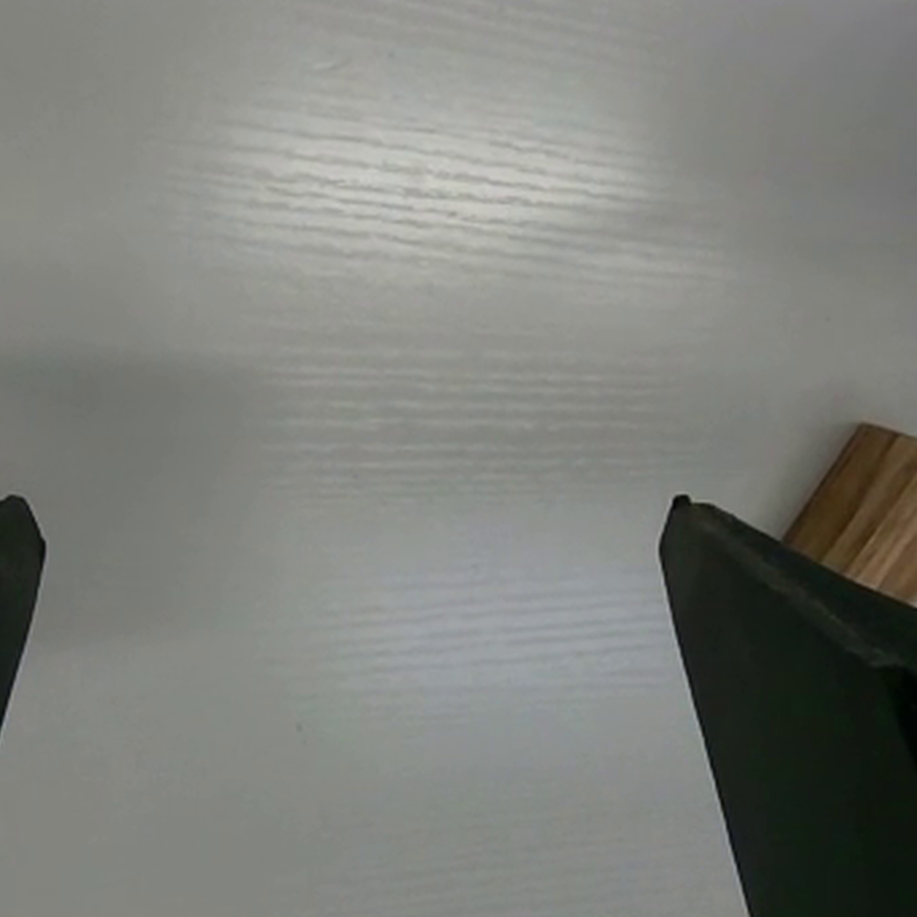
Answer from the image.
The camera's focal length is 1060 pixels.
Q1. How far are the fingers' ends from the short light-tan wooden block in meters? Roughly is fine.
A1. 0.21 m

